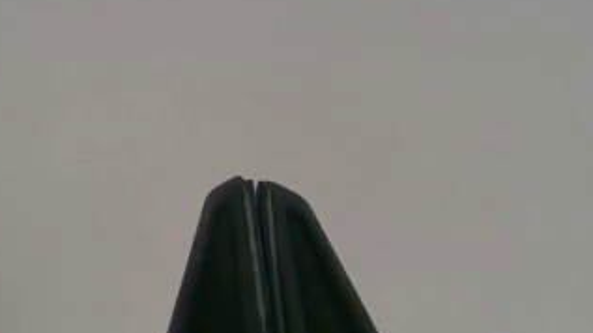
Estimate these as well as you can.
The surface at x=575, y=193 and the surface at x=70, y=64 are 0.31 m apart.
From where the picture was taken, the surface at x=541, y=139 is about 0.40 m away.
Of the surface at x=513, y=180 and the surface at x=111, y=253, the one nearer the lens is the surface at x=111, y=253.
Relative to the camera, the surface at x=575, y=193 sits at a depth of 0.37 m.
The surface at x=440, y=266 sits 0.32 m from the camera.
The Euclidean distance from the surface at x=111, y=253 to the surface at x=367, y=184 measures 0.15 m.
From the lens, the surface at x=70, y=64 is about 0.38 m away.
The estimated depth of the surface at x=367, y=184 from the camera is 0.36 m.
